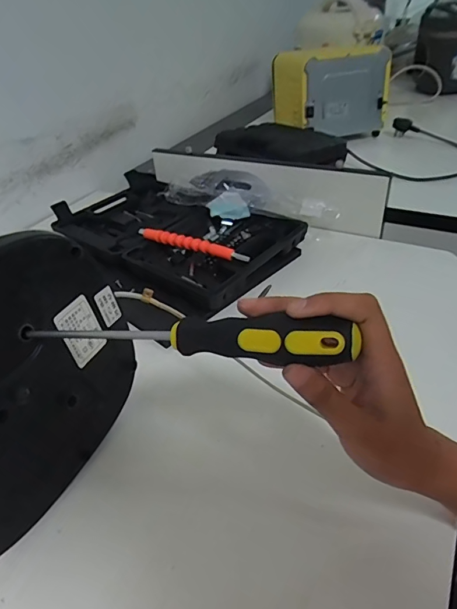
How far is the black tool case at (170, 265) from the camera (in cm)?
62.2
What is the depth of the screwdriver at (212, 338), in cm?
25.4
